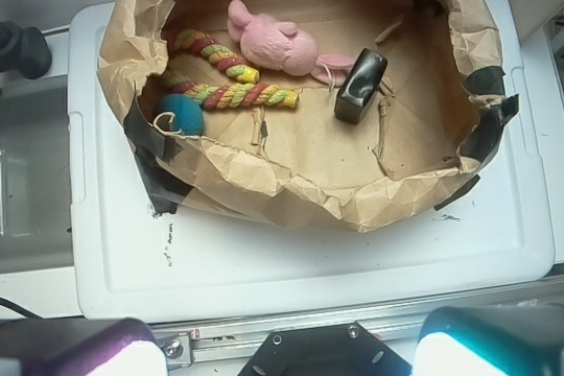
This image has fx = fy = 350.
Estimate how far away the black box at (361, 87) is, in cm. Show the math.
True span ~ 2.3 cm
Endpoints: (346, 80), (373, 93)
Apparent span = sqrt((373 - 346)**2 + (93 - 80)**2) = 30 px
Depth = focal length * true span / apparent span = 350 * 2.3 / 30 = 26.8 cm
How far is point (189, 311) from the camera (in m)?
0.29
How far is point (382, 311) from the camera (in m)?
0.29
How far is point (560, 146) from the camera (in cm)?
29.6
